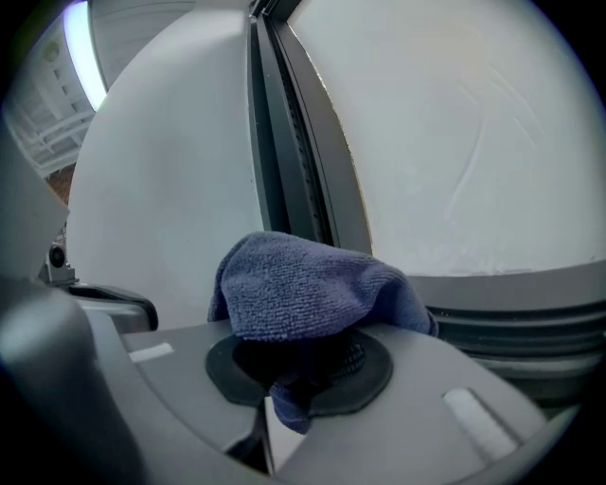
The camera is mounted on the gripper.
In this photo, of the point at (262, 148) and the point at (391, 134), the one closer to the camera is the point at (391, 134).
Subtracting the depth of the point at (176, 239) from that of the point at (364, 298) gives -8 cm.
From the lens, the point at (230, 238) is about 18 cm away.
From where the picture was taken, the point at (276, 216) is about 15 cm away.
